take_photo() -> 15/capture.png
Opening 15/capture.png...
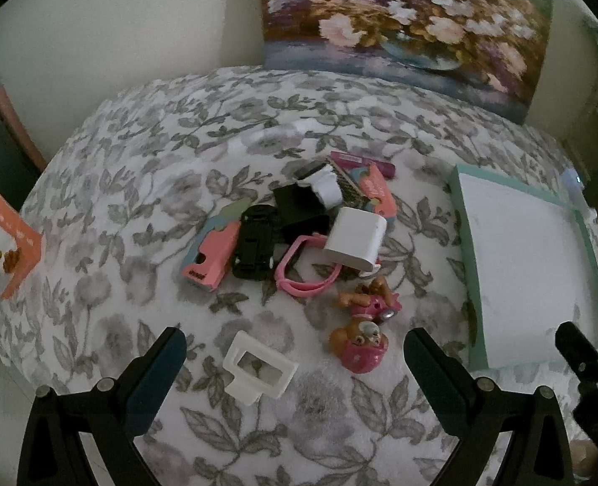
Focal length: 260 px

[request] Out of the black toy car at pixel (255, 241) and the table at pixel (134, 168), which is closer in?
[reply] black toy car
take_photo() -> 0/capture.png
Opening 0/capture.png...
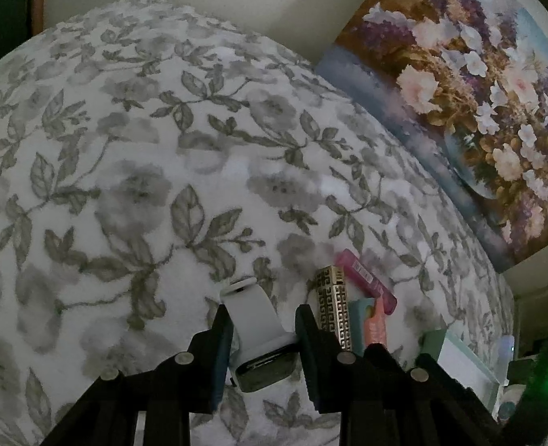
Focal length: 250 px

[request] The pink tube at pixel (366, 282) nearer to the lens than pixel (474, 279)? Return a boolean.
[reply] true
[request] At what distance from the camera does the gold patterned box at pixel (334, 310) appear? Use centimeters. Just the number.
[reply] 18.2
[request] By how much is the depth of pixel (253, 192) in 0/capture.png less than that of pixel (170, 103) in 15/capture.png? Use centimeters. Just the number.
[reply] 20.1
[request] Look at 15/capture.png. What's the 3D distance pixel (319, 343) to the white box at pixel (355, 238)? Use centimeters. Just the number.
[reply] 9.1
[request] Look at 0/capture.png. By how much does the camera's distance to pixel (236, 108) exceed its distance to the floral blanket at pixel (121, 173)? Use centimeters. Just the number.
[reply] 8.0
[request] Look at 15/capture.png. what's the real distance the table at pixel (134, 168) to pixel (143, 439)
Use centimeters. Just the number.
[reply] 35.6
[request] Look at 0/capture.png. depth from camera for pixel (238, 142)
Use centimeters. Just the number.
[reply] 23.3
